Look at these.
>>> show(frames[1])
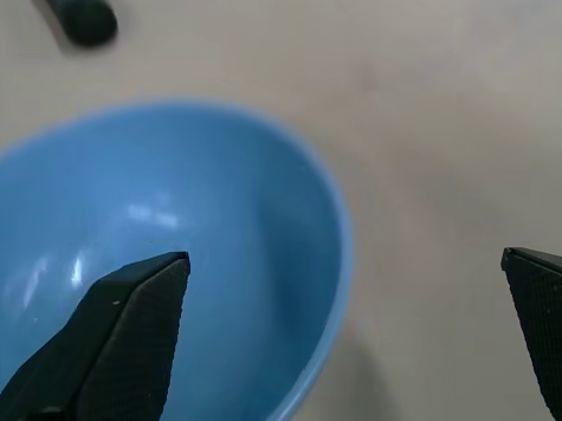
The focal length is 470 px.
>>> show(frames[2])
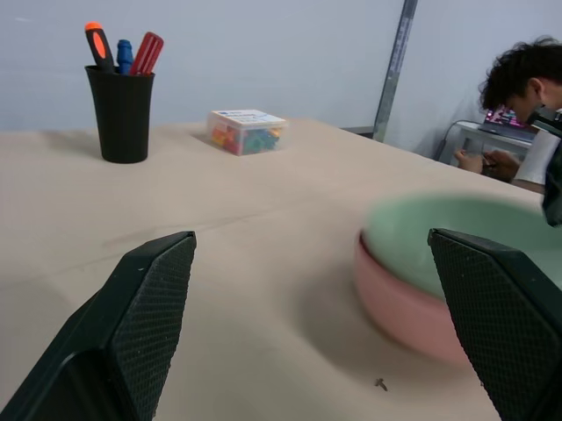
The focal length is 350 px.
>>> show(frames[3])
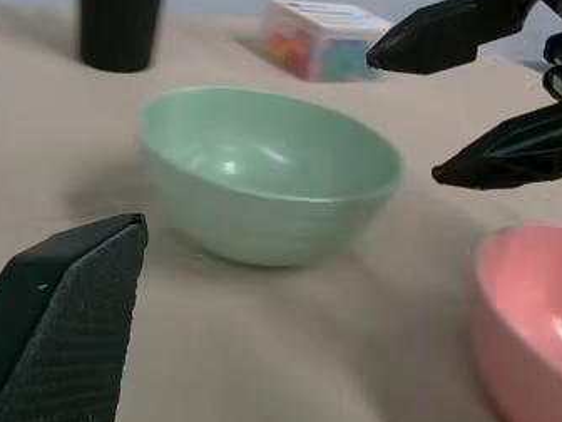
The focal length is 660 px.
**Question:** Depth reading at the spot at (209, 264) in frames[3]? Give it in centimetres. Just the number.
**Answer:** 32.0

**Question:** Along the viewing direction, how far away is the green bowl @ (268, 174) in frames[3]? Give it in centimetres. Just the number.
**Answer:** 37.3

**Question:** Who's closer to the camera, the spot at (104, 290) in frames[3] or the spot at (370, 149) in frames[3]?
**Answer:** spot at (104, 290) in frames[3]

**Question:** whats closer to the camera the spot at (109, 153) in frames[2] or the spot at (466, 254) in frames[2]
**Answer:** spot at (466, 254) in frames[2]

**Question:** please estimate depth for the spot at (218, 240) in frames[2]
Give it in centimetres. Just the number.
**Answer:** 33.9

